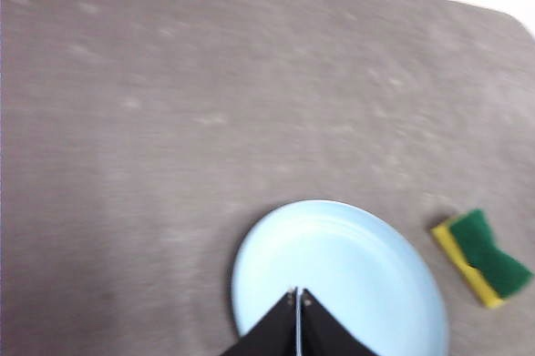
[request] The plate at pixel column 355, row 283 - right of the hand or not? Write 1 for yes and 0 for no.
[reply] 1
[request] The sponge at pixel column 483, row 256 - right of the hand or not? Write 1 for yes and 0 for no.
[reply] 1
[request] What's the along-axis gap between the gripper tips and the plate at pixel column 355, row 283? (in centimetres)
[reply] Approx. 23.2 cm.
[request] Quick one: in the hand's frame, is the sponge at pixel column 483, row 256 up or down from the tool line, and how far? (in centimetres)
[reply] 12.6 cm down.
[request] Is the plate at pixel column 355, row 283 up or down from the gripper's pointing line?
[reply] Down.
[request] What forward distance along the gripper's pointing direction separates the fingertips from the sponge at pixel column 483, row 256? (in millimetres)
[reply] 300 mm forward.
